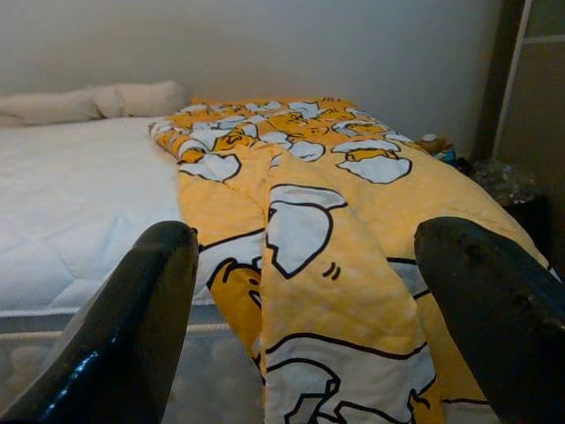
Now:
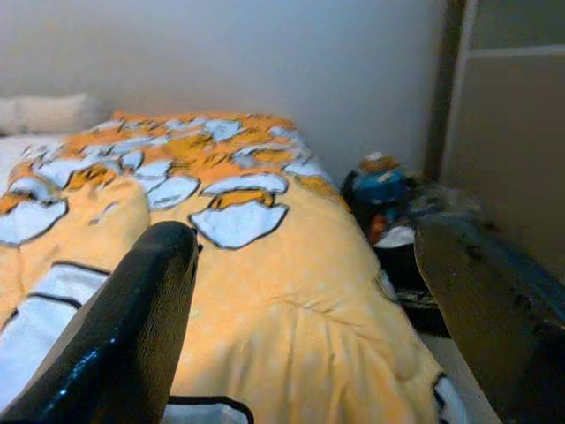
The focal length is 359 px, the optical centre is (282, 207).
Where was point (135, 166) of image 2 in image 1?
[255, 136]
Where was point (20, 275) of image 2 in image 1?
[247, 194]
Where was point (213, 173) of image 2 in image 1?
[328, 139]
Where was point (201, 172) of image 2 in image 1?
[318, 139]
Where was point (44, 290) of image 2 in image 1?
[282, 199]
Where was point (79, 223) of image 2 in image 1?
[260, 167]
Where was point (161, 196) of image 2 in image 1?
[298, 155]
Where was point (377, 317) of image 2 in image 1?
[510, 219]
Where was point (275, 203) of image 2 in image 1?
[399, 157]
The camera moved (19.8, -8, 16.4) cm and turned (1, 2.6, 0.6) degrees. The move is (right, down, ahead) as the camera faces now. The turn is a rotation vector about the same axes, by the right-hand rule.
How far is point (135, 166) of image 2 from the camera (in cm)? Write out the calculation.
In image 1: (255, 136)
Lens distortion: small
With the camera's turn undone = (255, 136) rotated by (-1, -2.6, -0.6) degrees = (238, 143)
Shift in x = 238 - 135 = 103 px
Pixels from centre = 238 - 282 = -44 px
Depth = (focal length * move right - pixels from centre * move ahead) / shift = (359 * 19.8 - (-44) * 16.4) / 103 = (7108.2 - (-721.6)) / 103 = 7829.8 / 103 = 76.0 cm
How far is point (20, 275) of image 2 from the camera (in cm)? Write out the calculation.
In image 1: (247, 194)
Lens distortion: small
With the camera's turn undone = (247, 194) rotated by (-1, -2.6, -0.6) degrees = (230, 201)
Shift in x = 230 - 20 = 210 px
Pixels from centre = 230 - 282 = -52 px
Depth = (focal length * move right - pixels from centre * move ahead) / shift = (359 * 19.8 - (-52) * 16.4) / 210 = (7108.2 - (-852.8)) / 210 = 7961 / 210 = 37.9 cm
